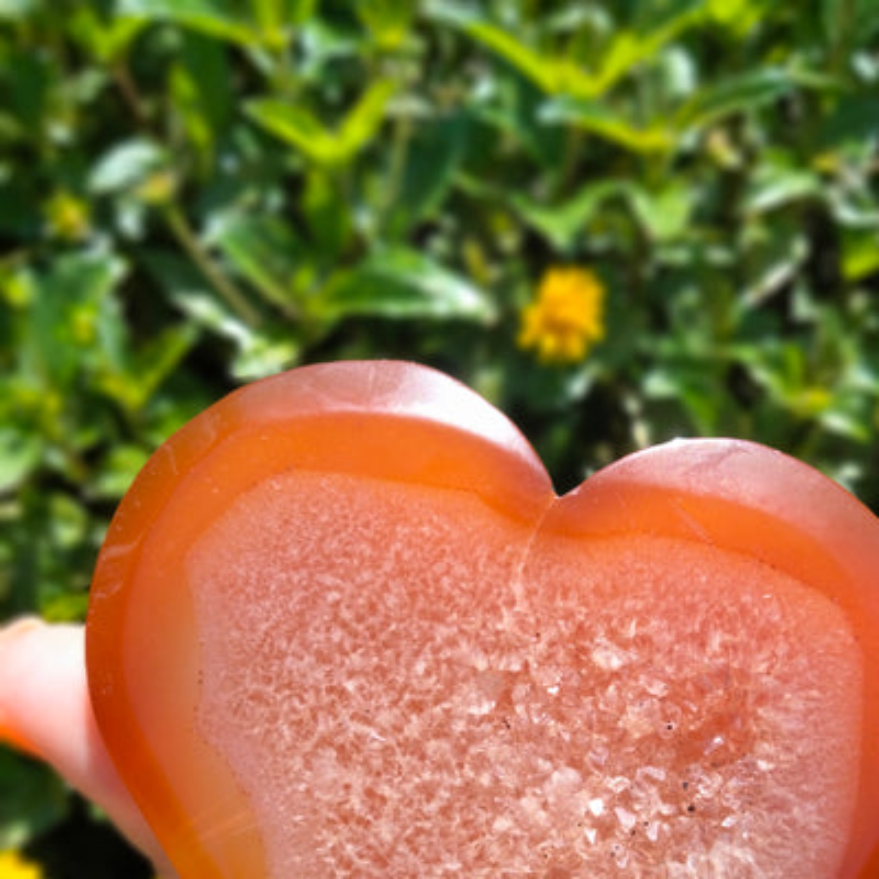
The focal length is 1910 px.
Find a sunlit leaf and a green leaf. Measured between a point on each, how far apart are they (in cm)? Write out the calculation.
Sunlit leaf: at (324, 130), depth ≈ 56.2 cm
Green leaf: at (403, 291), depth ≈ 54.9 cm
Offset in the image plane ≈ 5.5 cm
Depth offset = 56.2 − 54.9 = 1.3 cm
Distance = √(offset in the image plane² + depth offset²) = √(5.5² + 1.3²) = 5.7 cm
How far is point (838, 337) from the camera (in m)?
0.57
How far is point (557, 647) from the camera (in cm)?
37.9
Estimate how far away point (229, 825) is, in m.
0.39
